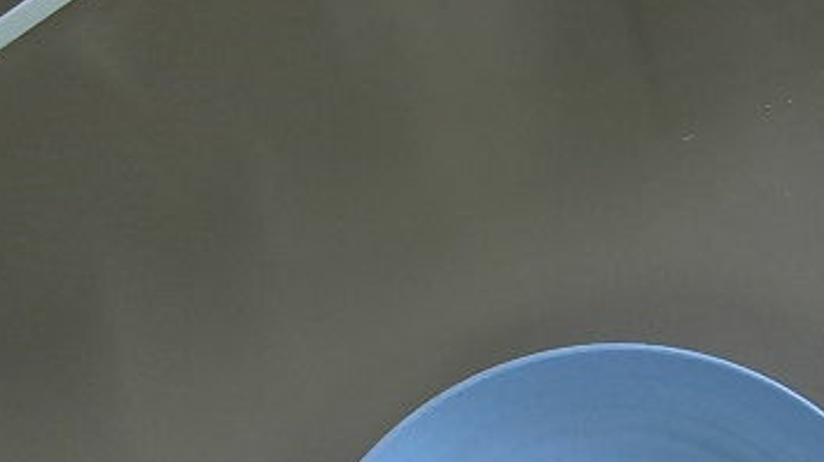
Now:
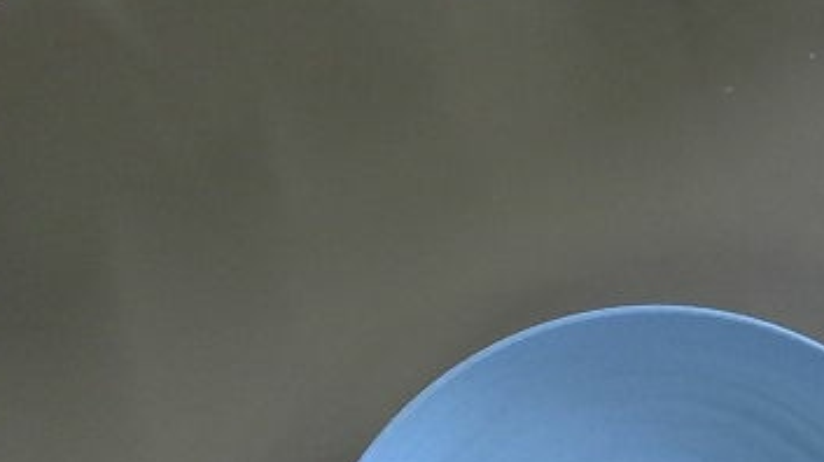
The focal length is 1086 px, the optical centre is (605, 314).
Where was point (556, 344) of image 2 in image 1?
[523, 380]
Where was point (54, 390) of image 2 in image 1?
[50, 424]
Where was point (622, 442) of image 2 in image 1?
out of view
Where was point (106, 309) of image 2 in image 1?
[99, 347]
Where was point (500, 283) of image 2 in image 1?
[472, 322]
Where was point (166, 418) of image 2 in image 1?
[156, 451]
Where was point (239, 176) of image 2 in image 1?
[225, 221]
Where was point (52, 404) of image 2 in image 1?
[48, 438]
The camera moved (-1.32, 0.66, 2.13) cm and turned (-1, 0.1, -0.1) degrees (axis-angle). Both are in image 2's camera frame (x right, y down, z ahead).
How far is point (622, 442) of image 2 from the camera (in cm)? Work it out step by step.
Same point in image 1: out of view, so can't triangulate
Depth ≈ 36.0 cm
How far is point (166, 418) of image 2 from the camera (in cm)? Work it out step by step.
Same point in image 1: (156, 451)
Lens distortion: small
With the camera's turn undone = (156, 451) rotated by (1, -0.1, 0.1) degrees = (154, 431)
Shift in y = 431 - 418 = 13 px
Pixels from centre = 431 - 314 = 117 px
Depth = (focal length × move down - pixels from centre × move ahead) / shift = (1086 × 0.66 - 117 × 2.13) / 13 = (716.76 - 249.21) / 13 = 467.55 / 13 = 36.0 cm
